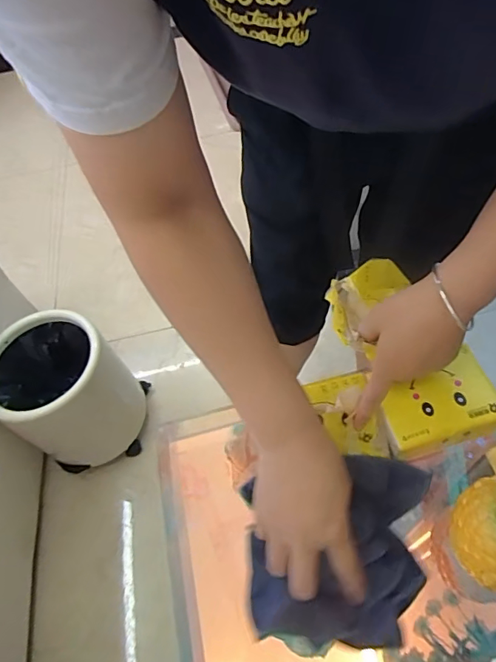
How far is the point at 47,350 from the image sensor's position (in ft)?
3.259

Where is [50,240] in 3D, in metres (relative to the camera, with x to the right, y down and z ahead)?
(-0.655, -0.305, 1.566)

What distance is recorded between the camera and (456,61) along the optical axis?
0.717 feet

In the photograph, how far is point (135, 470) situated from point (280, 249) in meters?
0.749

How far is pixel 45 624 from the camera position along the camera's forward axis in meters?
0.984

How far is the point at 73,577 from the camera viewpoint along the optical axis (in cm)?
105.5

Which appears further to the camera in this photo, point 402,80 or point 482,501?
point 482,501

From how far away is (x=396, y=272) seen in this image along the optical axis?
1.743 feet

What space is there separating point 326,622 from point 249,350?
250mm

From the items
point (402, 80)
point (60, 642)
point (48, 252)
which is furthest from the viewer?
point (48, 252)

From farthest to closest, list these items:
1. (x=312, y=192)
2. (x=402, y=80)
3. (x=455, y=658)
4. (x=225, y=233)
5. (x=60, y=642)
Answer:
(x=60, y=642) → (x=455, y=658) → (x=312, y=192) → (x=225, y=233) → (x=402, y=80)

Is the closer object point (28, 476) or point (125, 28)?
point (125, 28)

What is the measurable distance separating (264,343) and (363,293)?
0.169 m

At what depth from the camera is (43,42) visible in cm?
21.2

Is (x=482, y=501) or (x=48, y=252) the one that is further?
(x=48, y=252)

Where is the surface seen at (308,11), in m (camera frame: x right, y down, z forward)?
(0.027, -0.143, 0.197)

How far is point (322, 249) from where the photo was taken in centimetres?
62.7

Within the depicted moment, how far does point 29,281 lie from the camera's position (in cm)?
144.1

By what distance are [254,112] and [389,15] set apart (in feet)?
1.039

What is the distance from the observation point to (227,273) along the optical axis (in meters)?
0.359

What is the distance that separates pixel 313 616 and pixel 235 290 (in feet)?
0.965

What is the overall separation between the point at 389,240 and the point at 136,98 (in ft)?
1.288

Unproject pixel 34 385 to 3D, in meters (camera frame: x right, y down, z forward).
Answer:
(-0.425, 0.104, 0.967)
